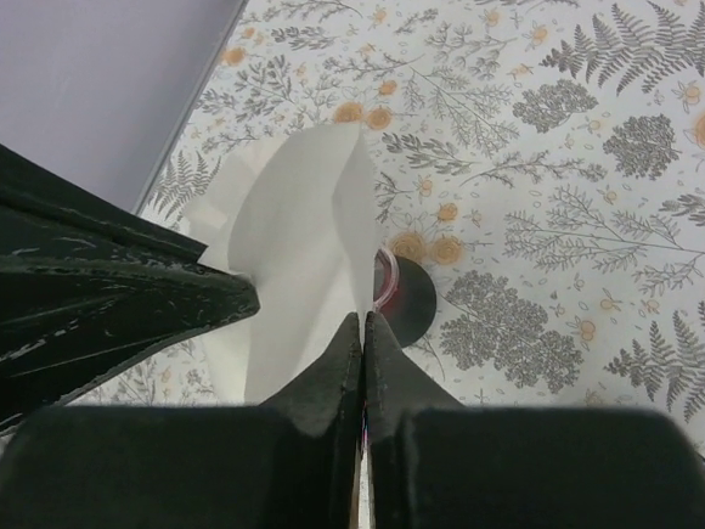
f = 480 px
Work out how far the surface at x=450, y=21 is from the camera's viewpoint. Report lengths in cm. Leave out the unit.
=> 52.7
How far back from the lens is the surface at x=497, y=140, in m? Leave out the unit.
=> 0.465
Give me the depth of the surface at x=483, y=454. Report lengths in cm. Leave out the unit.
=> 3.1
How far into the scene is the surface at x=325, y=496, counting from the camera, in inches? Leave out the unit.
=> 2.2
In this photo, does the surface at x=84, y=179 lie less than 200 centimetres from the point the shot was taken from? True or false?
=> true
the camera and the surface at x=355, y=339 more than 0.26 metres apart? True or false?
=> false
